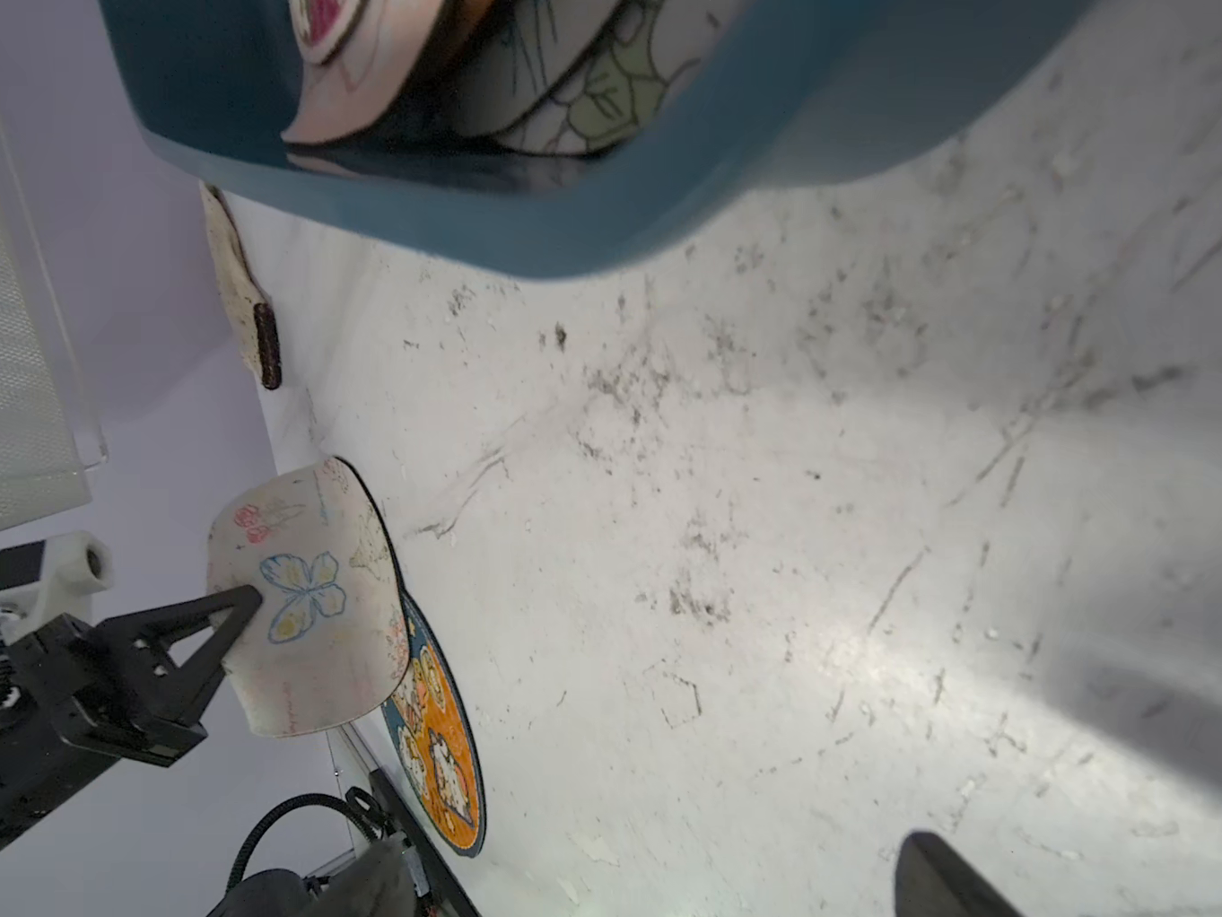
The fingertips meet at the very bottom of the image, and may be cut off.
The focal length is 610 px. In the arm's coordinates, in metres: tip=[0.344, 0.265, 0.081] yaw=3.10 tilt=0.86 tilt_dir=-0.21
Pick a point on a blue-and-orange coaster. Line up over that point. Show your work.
Blue-and-orange coaster: at (421, 711)
Where the gripper would land: (869, 706)
Offset right in the picture ≈ -0.293 m
Offset up in the picture ≈ -0.154 m
Picture right, in the arm's axes = (cos(yaw), sin(yaw)) = (cos(3.10), sin(3.10)) = (-0.999, 0.042)
Picture up, in the arm's axes = (-sin(yaw), cos(yaw)) = (-0.042, -0.999)
Move = offset right × picture right + offset up × picture up = -0.293 × (-0.999, 0.042) + (-0.154) × (-0.042, -0.999) = (0.299, 0.142) m
New position = tip + move = (0.344, 0.265) + (0.299, 0.142) = (0.643, 0.407) m
Length of the move = √(0.299² + 0.142²) = 0.331 m
Already lined up (within 0.02 m)? 0.331 ≥ 0.02, so no
